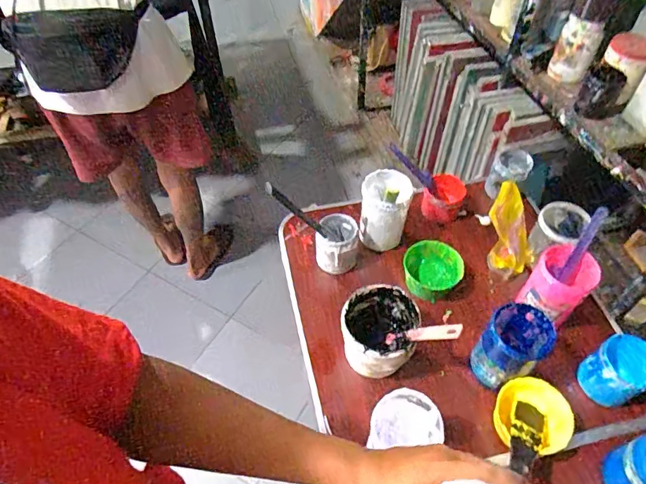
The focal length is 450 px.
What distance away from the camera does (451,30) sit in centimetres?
158.3

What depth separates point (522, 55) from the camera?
1.321 meters

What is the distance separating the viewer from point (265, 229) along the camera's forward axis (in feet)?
5.799

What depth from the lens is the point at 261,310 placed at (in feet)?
5.146

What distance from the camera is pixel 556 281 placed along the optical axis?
0.773 m

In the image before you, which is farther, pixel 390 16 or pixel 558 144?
pixel 390 16

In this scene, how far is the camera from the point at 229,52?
262.5 centimetres

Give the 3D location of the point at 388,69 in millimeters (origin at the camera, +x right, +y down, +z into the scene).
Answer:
(322, -843, 2214)

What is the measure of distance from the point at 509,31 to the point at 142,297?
60.17 inches

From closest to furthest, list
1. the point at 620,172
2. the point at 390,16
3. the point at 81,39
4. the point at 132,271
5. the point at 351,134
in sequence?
1. the point at 81,39
2. the point at 620,172
3. the point at 132,271
4. the point at 390,16
5. the point at 351,134

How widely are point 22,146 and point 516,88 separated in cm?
187.4

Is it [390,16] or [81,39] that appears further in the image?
[390,16]

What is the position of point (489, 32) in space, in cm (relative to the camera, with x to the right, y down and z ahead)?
(52.6, -66.0, 141.4)

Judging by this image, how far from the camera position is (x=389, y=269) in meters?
0.936

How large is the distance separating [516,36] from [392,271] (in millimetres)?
839

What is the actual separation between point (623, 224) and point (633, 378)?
45.4 centimetres

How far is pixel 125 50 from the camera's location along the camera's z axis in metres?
0.941

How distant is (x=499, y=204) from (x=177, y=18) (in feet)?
2.976

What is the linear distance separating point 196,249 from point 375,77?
1.226m

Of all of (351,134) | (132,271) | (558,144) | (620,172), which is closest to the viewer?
(620,172)

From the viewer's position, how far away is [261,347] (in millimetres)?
1471

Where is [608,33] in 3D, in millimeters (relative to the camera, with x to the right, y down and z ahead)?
(717, -524, 1120)

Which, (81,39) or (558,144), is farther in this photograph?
(558,144)
